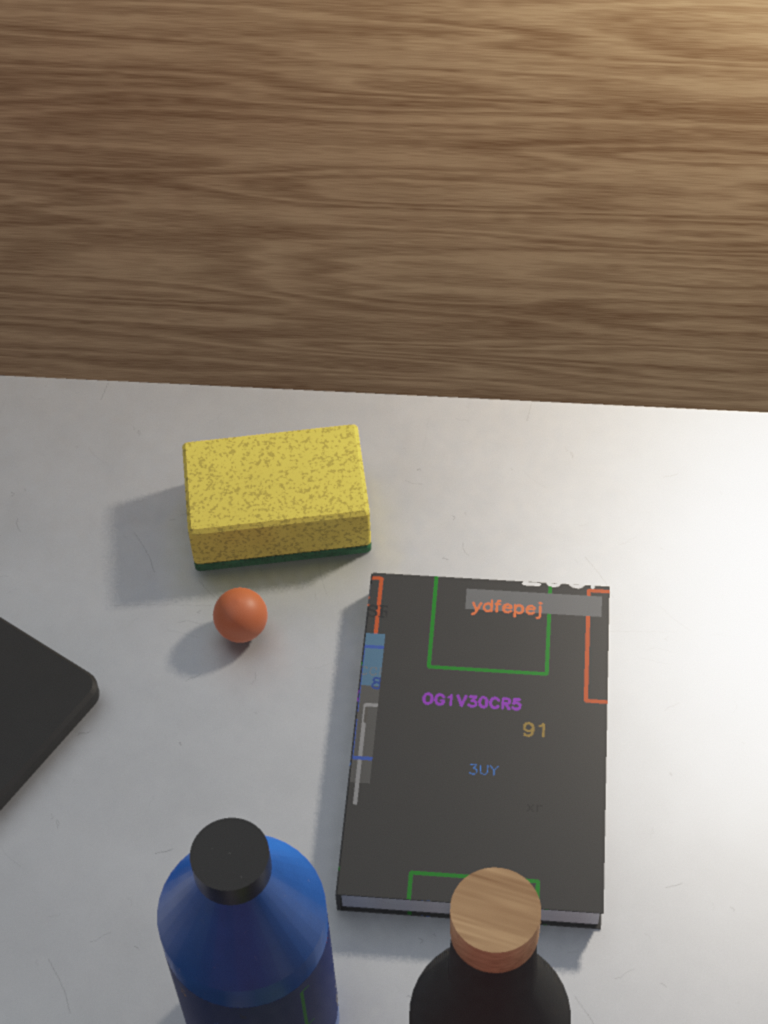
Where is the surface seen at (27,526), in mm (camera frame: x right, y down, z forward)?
(-192, 8, 990)

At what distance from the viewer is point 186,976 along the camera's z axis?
28.19 inches

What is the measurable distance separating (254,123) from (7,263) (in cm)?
24.1

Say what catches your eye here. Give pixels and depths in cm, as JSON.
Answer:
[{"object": "book", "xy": [478, 745], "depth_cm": 88.3}, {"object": "bottle", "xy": [247, 931], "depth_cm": 70.1}]

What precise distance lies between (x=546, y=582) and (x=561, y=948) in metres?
0.202

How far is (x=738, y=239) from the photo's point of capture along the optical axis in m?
1.256

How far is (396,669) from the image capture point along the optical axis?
90.9 centimetres

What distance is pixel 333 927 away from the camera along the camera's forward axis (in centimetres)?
84.9

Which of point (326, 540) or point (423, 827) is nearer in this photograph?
point (423, 827)

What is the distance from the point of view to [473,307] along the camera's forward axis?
1.334 metres

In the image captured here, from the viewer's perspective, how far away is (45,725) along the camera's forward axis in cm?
90.3

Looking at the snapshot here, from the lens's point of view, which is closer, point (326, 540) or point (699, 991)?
point (699, 991)

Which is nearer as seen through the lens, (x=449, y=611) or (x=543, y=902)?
(x=543, y=902)

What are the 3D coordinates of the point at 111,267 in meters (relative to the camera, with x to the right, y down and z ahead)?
(-0.197, -0.177, 1.332)

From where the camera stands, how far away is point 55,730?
901 millimetres

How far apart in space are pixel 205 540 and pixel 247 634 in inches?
2.21

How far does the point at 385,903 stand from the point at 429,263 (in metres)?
0.577

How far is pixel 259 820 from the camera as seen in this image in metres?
0.883
